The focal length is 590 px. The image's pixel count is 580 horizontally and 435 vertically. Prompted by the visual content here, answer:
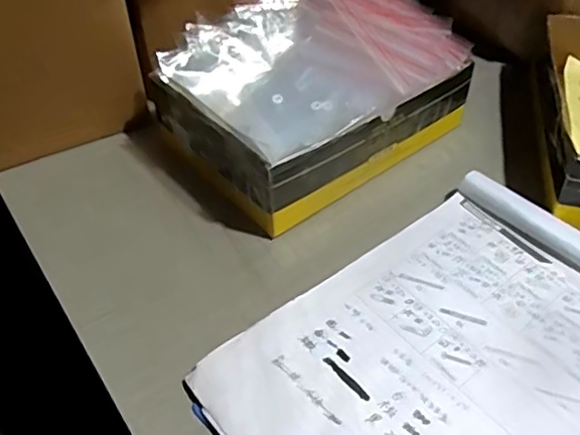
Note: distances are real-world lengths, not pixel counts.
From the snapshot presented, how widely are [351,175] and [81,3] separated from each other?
0.254 m

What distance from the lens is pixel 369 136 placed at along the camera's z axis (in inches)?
19.17

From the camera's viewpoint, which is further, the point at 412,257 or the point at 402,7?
the point at 402,7

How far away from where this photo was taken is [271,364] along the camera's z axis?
1.281ft

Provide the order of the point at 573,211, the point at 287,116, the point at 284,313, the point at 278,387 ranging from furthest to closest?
the point at 287,116
the point at 573,211
the point at 284,313
the point at 278,387

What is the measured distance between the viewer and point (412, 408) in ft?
1.214

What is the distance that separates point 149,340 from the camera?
0.423 m

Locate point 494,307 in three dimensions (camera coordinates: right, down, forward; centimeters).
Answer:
(15.1, 6.7, 42.0)

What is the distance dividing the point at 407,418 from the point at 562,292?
0.526 ft

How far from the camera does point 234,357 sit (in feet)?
1.296

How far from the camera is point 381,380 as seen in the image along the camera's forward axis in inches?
15.14

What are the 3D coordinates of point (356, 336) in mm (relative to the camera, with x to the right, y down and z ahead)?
(48, 84, 409)

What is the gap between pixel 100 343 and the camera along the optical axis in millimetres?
421

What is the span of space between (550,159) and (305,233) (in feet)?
0.725

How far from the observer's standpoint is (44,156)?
561mm

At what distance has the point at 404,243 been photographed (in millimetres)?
466

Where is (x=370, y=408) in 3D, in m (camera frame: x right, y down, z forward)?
(0.052, 0.122, 0.371)

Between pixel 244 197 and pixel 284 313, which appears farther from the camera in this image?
pixel 244 197

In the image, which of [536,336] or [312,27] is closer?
[536,336]

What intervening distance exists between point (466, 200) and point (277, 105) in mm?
192

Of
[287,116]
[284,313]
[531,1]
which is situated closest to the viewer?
[284,313]

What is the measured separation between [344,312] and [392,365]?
2.08 inches

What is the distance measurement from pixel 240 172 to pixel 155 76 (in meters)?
0.129
